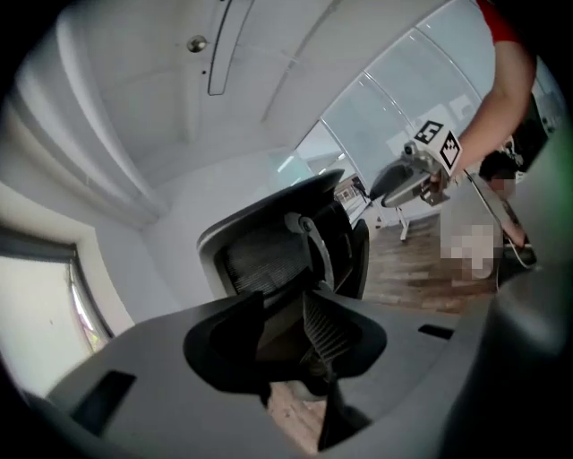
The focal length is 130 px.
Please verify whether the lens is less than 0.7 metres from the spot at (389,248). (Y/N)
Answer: N.
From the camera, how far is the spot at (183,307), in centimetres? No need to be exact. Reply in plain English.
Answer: In camera coordinates, the spot at (183,307) has a depth of 146 centimetres.
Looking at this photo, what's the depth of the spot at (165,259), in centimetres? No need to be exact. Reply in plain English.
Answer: The spot at (165,259) has a depth from the camera of 152 centimetres.
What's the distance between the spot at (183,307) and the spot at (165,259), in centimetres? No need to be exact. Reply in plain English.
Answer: In the real scene, the spot at (183,307) and the spot at (165,259) are separated by 72 centimetres, point to point.
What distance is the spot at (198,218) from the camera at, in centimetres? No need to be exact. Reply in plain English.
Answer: The spot at (198,218) has a depth from the camera of 186 centimetres.
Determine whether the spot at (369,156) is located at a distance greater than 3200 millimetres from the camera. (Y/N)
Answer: N.
